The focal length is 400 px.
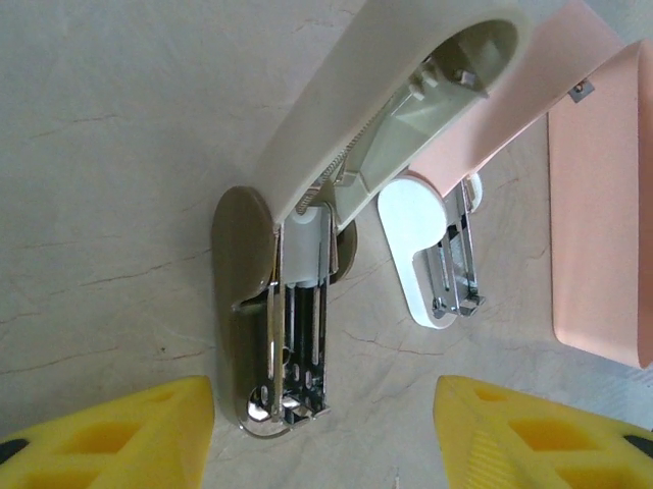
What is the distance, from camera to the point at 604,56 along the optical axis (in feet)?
0.275

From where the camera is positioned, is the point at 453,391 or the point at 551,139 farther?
the point at 551,139

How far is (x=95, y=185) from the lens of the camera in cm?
8.5

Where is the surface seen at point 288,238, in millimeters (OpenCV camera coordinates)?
(-7, -2, 91)

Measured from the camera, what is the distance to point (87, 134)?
83 millimetres

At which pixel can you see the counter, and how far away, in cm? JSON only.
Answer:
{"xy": [102, 122], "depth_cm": 8.5}

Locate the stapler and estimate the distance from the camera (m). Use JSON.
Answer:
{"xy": [393, 112], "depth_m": 0.075}

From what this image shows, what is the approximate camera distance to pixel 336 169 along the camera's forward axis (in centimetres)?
8.7

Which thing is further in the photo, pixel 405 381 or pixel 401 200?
pixel 405 381

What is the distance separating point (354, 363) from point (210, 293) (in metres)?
0.059

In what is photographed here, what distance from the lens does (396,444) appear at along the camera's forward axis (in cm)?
15.2

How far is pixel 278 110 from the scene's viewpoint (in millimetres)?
114

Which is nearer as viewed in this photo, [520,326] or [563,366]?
[520,326]

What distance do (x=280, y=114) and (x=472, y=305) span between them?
0.317ft

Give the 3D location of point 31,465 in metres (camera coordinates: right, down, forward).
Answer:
(-0.042, 0.032, 0.057)

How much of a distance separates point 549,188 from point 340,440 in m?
0.197

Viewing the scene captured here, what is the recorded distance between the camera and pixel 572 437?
0.219 feet

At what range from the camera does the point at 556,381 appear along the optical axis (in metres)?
0.256

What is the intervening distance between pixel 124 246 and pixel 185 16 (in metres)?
0.057
